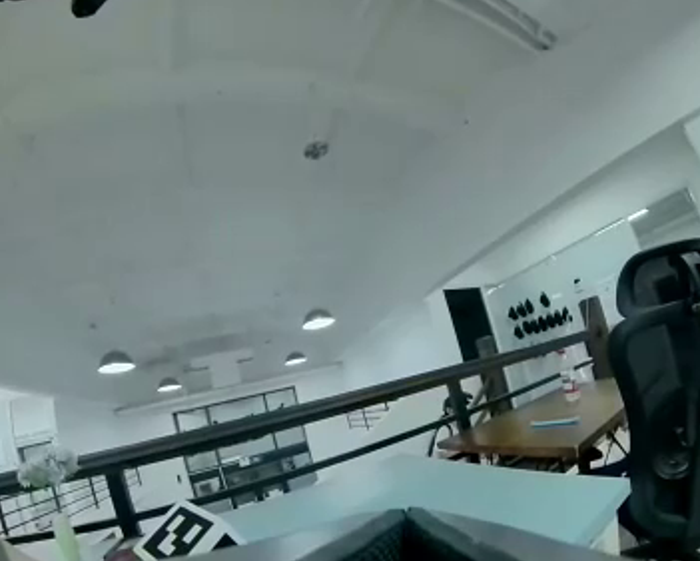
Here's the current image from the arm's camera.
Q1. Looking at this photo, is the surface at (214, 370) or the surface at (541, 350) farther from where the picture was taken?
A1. The surface at (214, 370)

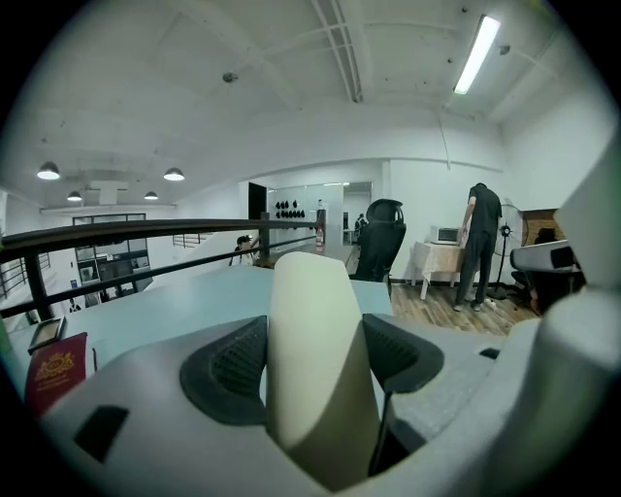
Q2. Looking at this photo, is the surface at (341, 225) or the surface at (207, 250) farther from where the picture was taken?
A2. The surface at (341, 225)

